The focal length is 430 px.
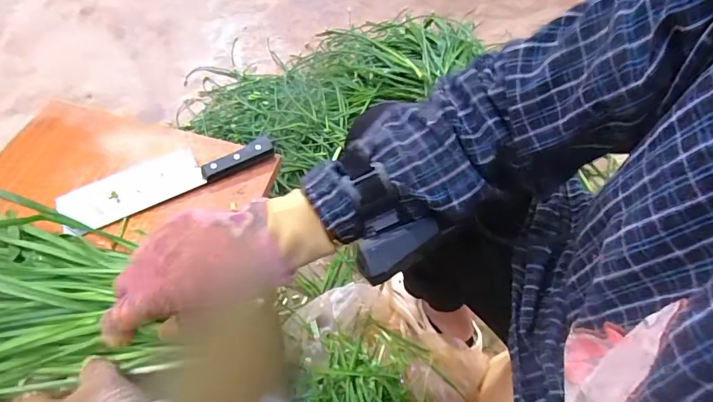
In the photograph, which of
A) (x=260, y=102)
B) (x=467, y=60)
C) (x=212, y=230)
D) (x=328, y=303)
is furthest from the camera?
(x=260, y=102)

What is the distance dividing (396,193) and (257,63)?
3.166ft

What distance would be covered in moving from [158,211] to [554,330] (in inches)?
18.51

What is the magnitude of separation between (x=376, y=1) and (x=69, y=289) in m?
1.270

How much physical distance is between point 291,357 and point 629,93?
0.591 meters

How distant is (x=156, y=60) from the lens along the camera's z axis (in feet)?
3.899

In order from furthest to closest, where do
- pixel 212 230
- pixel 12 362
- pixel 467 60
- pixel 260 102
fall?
pixel 260 102, pixel 467 60, pixel 12 362, pixel 212 230

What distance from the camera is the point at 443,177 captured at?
34.1 cm

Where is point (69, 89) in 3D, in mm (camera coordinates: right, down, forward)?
(-731, -283, 1113)

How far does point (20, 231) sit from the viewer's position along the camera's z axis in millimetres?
485

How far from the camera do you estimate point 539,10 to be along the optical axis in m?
1.395

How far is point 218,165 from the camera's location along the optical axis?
58.2cm

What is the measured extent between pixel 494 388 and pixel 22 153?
0.739 metres

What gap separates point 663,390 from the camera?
164 millimetres

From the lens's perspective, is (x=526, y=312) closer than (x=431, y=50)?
Yes

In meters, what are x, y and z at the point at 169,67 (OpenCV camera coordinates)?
(-0.495, -0.353, 1.156)

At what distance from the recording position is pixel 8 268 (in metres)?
0.398

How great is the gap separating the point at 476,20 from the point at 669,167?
1.271m

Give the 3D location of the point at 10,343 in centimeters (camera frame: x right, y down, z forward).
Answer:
(-29.5, 12.1, 37.0)

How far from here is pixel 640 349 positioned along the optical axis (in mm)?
207

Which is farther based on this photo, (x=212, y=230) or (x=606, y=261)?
(x=212, y=230)

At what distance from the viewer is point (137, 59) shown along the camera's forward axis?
1189mm

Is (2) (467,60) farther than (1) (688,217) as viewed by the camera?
Yes
